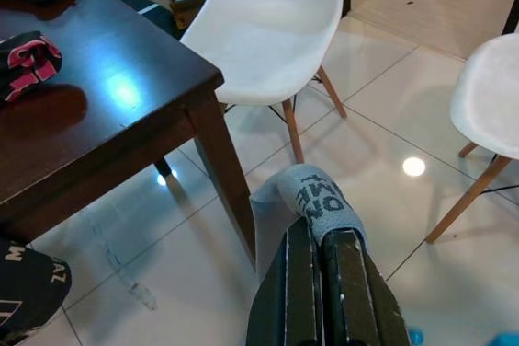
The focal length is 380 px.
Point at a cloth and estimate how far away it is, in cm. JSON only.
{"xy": [29, 57], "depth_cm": 41.8}
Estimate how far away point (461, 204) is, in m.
0.894
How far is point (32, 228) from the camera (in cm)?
38.9
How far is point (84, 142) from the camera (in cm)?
38.2
